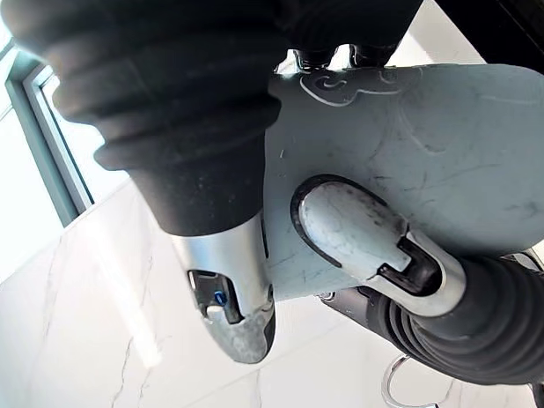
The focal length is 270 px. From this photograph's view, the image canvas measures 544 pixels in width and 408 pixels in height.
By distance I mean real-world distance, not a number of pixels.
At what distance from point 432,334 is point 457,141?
6.0 centimetres

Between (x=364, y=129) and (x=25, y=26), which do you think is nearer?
(x=25, y=26)

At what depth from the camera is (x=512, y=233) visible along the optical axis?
0.276ft

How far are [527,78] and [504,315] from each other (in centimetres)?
7.2

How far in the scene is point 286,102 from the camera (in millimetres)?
86

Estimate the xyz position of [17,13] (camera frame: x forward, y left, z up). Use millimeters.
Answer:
(41, 40, 30)

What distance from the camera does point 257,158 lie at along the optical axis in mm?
62

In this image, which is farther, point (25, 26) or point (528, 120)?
point (528, 120)

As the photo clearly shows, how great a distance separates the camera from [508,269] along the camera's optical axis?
0.242 ft

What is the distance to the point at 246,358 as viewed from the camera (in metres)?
0.079

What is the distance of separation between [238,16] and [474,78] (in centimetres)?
8.1

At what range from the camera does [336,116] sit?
8.3 cm

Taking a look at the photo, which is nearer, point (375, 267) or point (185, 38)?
point (185, 38)

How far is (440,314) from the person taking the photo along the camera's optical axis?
72 mm

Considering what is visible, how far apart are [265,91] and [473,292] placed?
73 millimetres

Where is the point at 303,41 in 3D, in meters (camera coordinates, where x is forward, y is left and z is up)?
(0.079, -0.009, 0.046)

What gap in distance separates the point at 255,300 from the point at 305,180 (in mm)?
37

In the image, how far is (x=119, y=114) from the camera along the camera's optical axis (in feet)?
0.163

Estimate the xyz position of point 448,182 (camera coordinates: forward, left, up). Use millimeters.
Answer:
(84, -55, 6)

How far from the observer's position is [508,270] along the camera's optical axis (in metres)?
0.074
